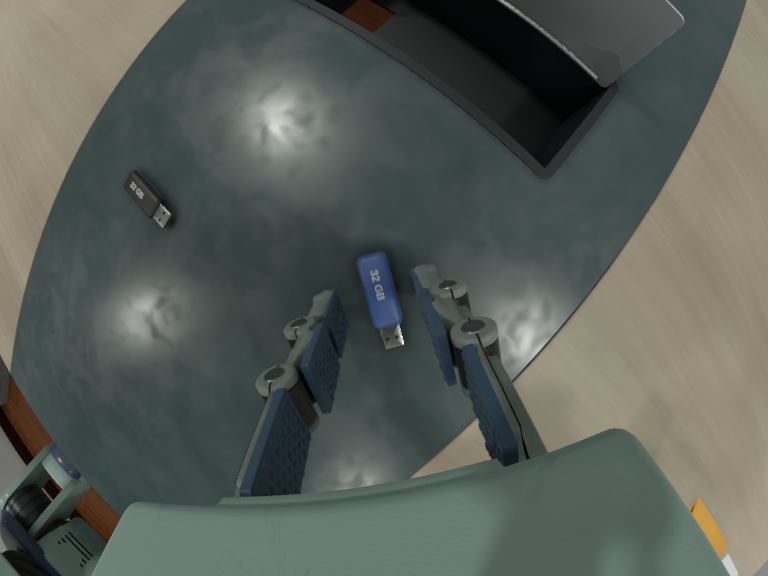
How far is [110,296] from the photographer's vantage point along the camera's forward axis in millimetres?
224

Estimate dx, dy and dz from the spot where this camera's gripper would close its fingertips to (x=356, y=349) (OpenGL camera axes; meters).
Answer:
(-0.015, -0.026, -0.046)

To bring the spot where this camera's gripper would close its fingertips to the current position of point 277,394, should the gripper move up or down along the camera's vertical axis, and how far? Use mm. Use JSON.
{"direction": "down", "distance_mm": 21}

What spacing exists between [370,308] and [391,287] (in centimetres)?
1.8

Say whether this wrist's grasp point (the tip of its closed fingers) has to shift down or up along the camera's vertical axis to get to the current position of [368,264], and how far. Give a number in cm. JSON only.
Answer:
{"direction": "up", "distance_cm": 2.7}

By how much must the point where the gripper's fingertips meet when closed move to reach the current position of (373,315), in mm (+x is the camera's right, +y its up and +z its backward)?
(-4, -3, -34)

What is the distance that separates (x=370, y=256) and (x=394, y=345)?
5.5 centimetres

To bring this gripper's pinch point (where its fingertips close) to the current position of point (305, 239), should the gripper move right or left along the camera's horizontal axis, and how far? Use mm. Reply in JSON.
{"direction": "left", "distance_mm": 46}

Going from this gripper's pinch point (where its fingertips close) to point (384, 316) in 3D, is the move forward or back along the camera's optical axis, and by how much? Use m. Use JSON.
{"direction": "forward", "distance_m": 0.033}

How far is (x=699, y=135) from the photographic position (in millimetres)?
181

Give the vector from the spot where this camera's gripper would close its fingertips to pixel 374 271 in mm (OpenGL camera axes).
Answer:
(-3, 23, -31)

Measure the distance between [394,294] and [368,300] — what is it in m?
0.016

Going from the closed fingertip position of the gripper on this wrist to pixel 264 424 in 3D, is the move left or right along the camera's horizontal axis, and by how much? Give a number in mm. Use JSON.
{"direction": "left", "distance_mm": 33}

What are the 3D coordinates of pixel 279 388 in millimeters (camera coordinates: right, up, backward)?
(-35, -34, -109)

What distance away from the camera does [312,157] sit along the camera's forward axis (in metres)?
0.203

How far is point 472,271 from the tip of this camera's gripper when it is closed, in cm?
7.1

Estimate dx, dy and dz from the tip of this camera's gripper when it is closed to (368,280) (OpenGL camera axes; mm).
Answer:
(-7, 18, -31)

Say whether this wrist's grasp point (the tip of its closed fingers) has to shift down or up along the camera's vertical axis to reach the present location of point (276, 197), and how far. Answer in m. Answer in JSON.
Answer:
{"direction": "up", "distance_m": 0.071}

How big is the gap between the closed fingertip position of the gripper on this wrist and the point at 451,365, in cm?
5.8

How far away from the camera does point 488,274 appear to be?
0.675 feet
